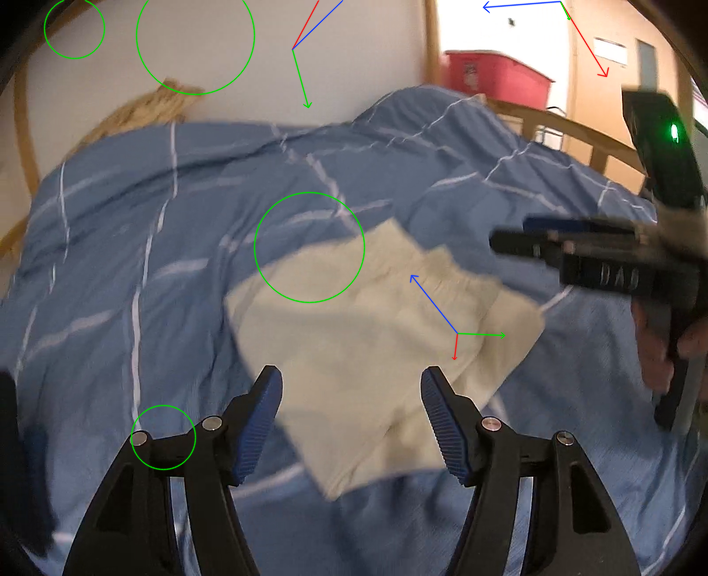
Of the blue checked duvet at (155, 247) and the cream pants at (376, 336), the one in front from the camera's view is the cream pants.
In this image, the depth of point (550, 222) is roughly 0.168 m.
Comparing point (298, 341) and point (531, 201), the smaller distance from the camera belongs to point (298, 341).
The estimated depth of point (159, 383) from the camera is 0.200 m.
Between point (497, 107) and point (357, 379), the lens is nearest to point (357, 379).
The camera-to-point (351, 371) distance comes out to 0.178 m.
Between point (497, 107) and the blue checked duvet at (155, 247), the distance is 1.100 m.
